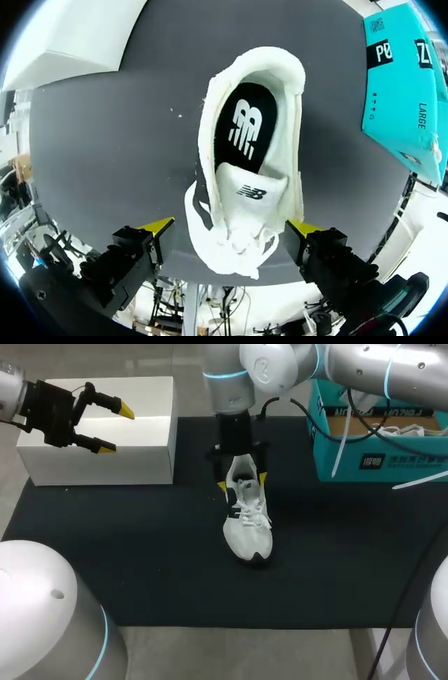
The surface at (x=325, y=160) — depth?
A: 4.7 in
B: 2.7 in
C: 8.5 in
D: 1.5 in
C
What's the range from the camera to the surface at (x=322, y=93)?
A: 0.7 in
B: 1.5 in
C: 7.2 in
D: 3.3 in
C
Of the black insole near (x=246, y=126) and the surface at (x=215, y=263), which one is farther from the camera?
A: the black insole near (x=246, y=126)
B: the surface at (x=215, y=263)
B
For the log: distance between the surface at (x=267, y=137) and the black insole near (x=246, y=126)?
1.0 in
What's the z-distance of the surface at (x=126, y=54) from the camera?
A: 6.1 in
B: 29.0 in
C: 10.3 in
D: 17.3 in
A
